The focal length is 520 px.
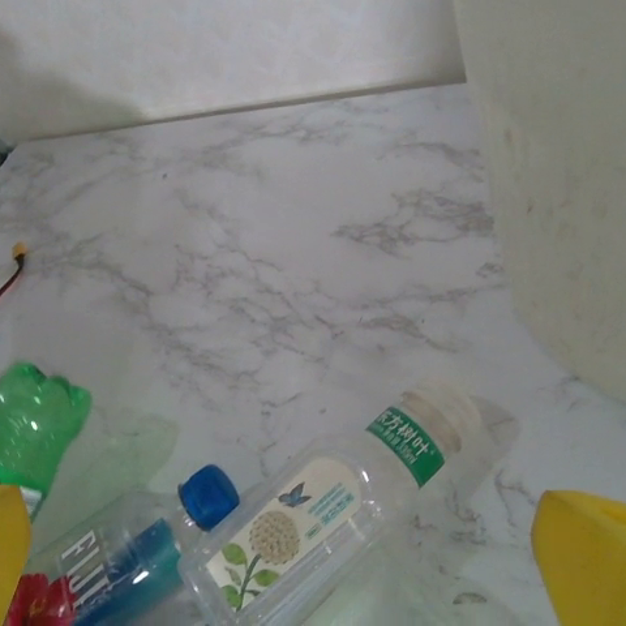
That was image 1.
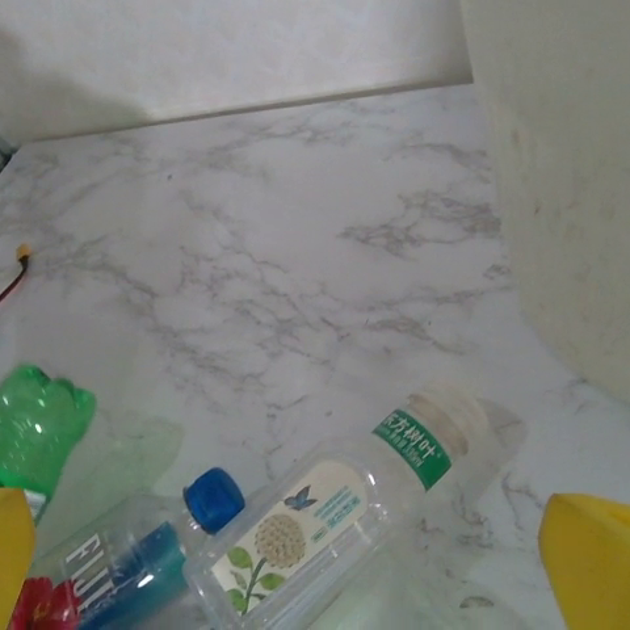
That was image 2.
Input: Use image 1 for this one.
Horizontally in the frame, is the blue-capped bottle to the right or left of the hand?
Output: Left.
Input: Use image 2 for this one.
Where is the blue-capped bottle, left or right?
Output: Left.
